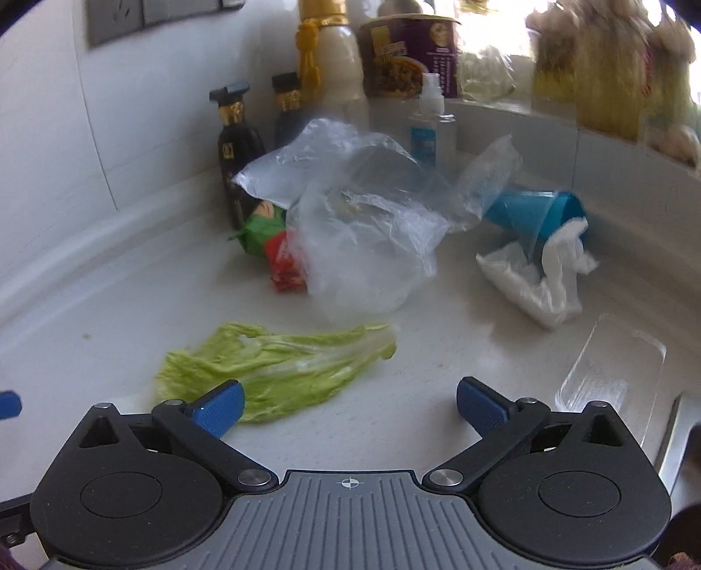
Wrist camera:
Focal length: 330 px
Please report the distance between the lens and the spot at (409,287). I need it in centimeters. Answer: 17.7 centimetres
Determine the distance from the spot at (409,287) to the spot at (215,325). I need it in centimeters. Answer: 12.9 centimetres
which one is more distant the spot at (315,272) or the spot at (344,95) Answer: The spot at (344,95)
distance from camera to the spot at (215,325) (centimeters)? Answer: 20.4 centimetres
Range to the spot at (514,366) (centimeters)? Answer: 15.2 centimetres
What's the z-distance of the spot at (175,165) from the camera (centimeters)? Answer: 28.5 centimetres
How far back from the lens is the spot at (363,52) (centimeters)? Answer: 29.3 centimetres
